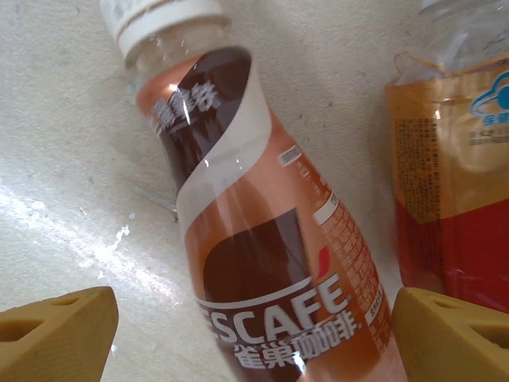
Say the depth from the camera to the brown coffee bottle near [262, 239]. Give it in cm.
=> About 8.0 centimetres.
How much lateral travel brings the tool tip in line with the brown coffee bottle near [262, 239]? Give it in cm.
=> 0.2 centimetres right.
